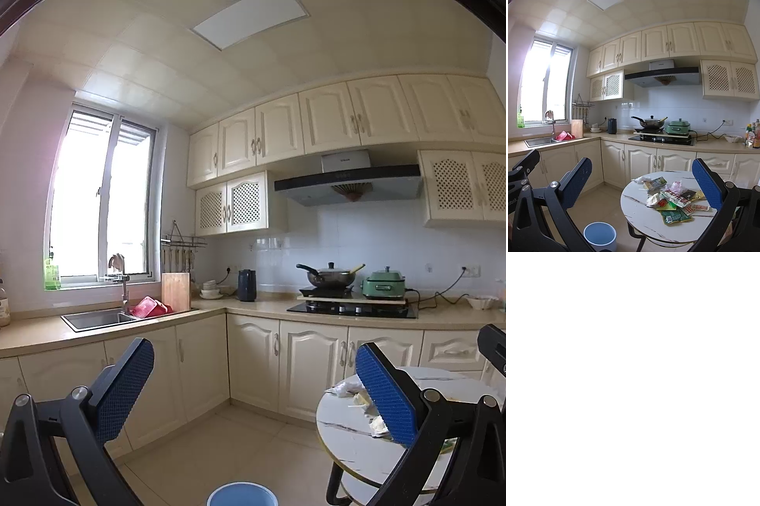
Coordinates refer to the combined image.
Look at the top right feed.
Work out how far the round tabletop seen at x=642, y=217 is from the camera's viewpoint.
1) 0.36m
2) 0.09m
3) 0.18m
1

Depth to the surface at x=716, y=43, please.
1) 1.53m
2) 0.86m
2

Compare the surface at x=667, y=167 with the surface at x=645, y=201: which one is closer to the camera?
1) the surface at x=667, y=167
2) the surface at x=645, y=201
2

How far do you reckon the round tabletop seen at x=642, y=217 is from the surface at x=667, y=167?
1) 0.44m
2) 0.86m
2

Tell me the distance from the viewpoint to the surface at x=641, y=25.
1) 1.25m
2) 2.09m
1

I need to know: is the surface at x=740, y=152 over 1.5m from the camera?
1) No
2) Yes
1

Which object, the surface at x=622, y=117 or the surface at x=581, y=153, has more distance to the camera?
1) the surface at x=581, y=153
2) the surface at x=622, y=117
2

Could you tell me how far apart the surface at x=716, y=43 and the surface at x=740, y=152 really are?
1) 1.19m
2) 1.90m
1

